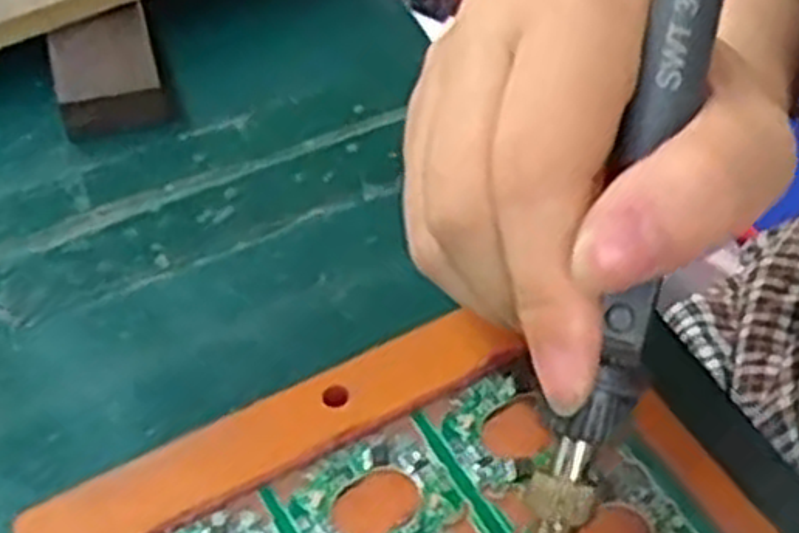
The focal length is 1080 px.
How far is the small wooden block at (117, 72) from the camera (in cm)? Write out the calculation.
Endpoints: (96, 16), (133, 131)
Physical span ≈ 3.7 cm
Span in the image = √((133 - 96)² + (131 - 16)²) = 121 px
Depth = focal length · physical span / span in the image = 1080 · 3.7 / 121 = 33.0 cm
